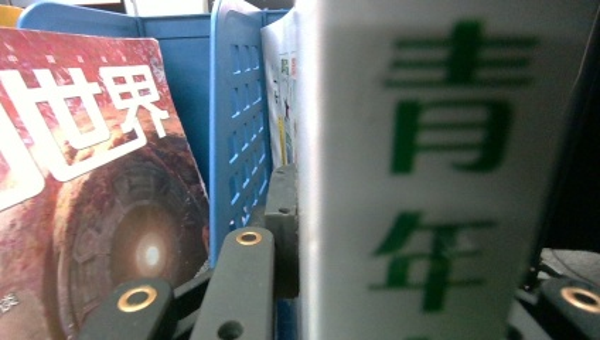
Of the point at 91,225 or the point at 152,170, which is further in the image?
the point at 152,170

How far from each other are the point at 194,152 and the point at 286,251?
0.15 meters

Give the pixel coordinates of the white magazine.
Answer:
[418, 176]

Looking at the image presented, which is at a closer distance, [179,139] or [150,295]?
[150,295]

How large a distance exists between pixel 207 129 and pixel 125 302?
6.56 inches

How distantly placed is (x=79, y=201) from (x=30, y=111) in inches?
1.41

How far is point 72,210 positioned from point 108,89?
0.06 metres

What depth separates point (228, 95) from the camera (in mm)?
131

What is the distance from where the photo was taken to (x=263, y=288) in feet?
0.21

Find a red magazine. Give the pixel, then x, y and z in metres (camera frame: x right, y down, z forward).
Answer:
[85, 184], at (-0.085, 0.006, 0.121)

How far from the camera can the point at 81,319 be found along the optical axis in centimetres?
11.1

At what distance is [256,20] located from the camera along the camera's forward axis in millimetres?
174

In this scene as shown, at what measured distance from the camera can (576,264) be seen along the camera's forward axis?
1.21 metres

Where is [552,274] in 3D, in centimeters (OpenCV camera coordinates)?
(95.9, 39.4, 115.6)

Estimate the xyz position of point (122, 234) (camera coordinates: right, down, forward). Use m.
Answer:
(-0.078, 0.028, 0.134)

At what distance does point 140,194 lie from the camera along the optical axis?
0.15m

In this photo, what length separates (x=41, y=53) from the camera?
114 mm

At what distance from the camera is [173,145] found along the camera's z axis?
0.18 meters

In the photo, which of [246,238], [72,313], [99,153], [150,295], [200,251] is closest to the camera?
[150,295]
